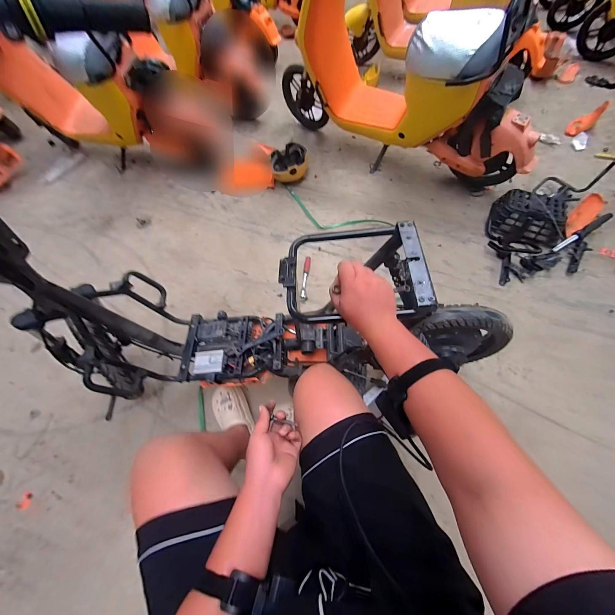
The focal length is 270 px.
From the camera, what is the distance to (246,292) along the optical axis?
1294 millimetres

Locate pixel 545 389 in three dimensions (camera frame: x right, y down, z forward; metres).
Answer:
(0.880, 0.302, 1.000)

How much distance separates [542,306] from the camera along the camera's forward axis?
111.4 centimetres

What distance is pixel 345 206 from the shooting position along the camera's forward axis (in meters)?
1.510

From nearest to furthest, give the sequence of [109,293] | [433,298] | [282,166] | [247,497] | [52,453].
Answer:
[247,497]
[433,298]
[109,293]
[52,453]
[282,166]

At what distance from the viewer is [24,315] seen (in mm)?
635

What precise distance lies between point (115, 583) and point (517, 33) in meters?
2.177

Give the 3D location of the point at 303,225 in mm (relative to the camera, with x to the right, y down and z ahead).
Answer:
(-22, -444, 1471)

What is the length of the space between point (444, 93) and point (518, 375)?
3.827 ft

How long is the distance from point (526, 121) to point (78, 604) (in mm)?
2314

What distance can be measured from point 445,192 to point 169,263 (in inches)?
61.66

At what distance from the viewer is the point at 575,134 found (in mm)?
1631

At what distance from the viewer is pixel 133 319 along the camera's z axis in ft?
3.814

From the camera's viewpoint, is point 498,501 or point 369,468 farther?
point 369,468

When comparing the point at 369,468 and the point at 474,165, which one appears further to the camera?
the point at 474,165

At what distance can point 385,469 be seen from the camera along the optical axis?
471 mm

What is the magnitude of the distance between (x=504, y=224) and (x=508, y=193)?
0.692 feet

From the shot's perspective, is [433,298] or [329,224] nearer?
[433,298]

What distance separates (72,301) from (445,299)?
1.307 metres

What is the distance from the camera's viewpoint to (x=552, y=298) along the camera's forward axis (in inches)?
46.37

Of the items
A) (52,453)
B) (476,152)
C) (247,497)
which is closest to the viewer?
(247,497)

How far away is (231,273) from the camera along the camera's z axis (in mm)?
1367

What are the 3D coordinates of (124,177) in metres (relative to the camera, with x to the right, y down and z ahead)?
(-1.225, -0.873, 1.808)
